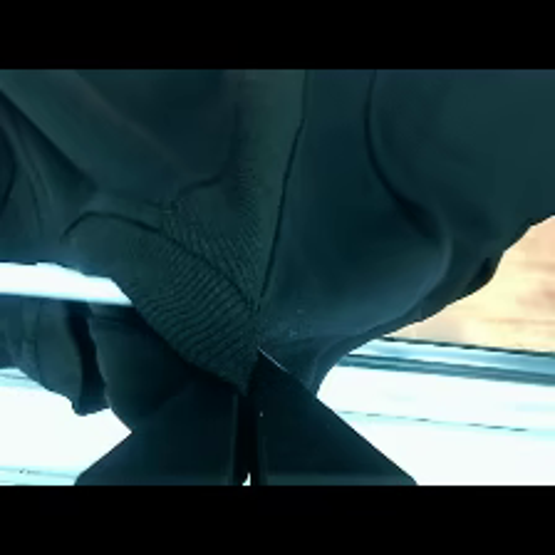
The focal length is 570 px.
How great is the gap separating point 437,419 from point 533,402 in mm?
78

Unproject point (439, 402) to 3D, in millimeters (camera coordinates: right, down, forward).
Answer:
(172, 82, 489)

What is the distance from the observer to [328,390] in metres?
0.486

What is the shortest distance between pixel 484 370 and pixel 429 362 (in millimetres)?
43

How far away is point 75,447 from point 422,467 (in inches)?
11.70

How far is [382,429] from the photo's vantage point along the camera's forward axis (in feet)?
1.614

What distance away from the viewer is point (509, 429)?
0.482 meters

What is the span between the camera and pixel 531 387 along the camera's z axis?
0.469 meters

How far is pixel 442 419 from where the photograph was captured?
0.493m

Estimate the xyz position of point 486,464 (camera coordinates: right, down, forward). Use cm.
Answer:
(21.1, 13.5, 48.8)

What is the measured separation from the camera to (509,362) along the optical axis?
0.465 metres

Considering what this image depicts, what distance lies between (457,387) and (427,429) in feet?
0.152

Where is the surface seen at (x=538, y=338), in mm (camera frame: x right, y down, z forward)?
(239, 25, 456)

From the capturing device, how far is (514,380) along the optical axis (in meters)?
0.469

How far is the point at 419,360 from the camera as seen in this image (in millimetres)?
475

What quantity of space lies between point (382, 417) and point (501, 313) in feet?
0.434

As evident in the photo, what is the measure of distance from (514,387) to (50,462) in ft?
1.289

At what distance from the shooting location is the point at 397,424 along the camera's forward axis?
0.497 m
